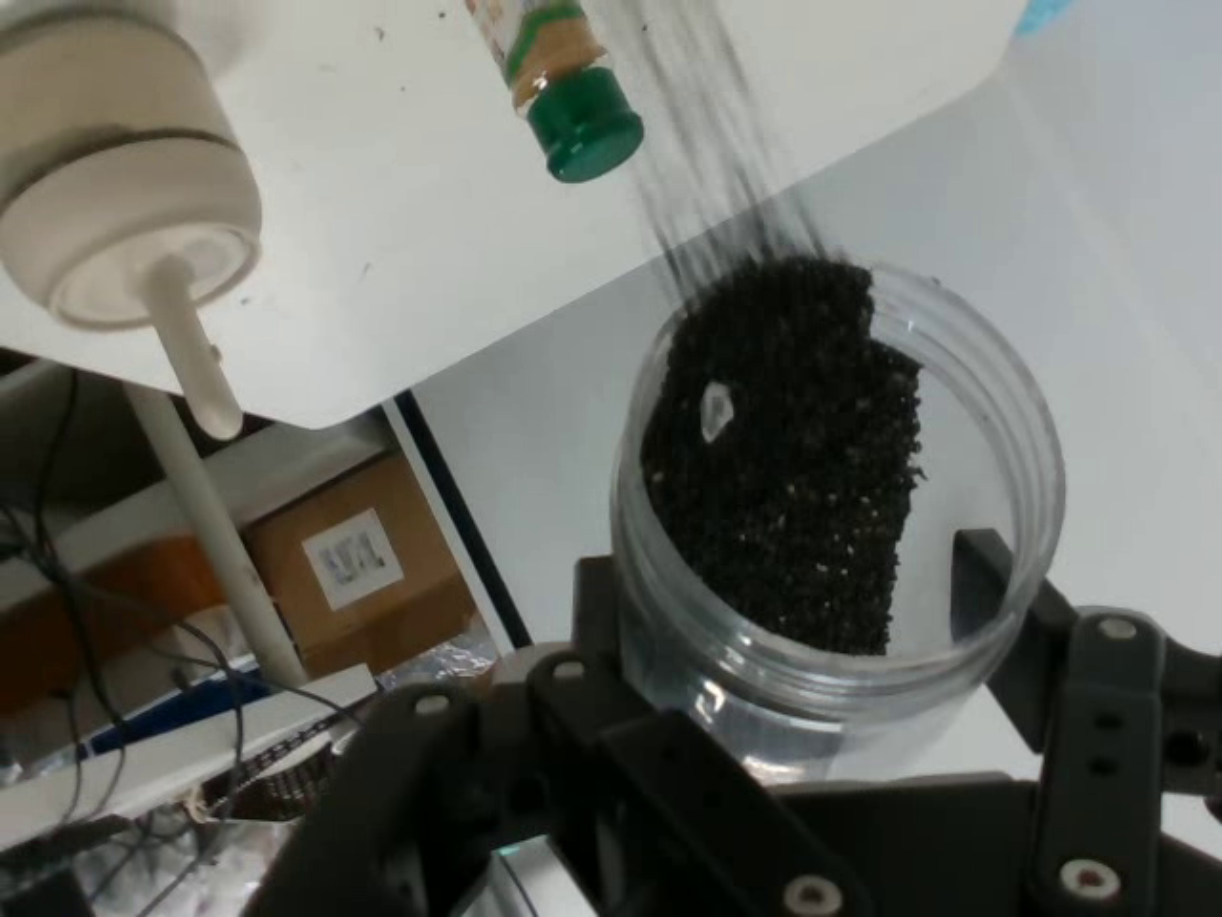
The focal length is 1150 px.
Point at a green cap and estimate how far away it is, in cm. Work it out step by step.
Location: (583, 119)
Edges: (562, 79), (608, 171)
Size in pixels = sqrt((608 - 562)**2 + (171 - 79)**2) = 103 px
Real size ~ 3.6 cm
Distance from the camera = focal length * real size / size in pixels = 1150 * 3.6 / 103 = 40.2 cm
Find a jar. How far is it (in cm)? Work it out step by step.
Location: (548, 56)
Edges: (512, 99), (604, 52)
Size in pixels = sqrt((604 - 512)**2 + (99 - 52)**2) = 103 px
Real size ~ 3.5 cm
Distance from the camera = focal length * real size / size in pixels = 1150 * 3.5 / 103 = 39.1 cm
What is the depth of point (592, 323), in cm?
111.0
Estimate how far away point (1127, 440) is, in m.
1.036
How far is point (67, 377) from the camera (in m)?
1.358
